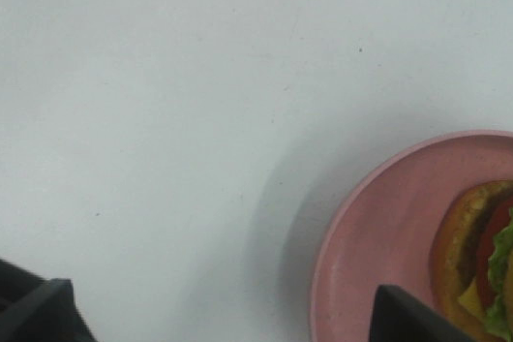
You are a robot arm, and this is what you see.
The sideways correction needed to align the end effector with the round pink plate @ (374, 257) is 8.7 centimetres right.
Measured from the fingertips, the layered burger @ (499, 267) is 15.7 centimetres away.
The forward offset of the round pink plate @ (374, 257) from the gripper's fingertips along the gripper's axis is 14.5 centimetres.
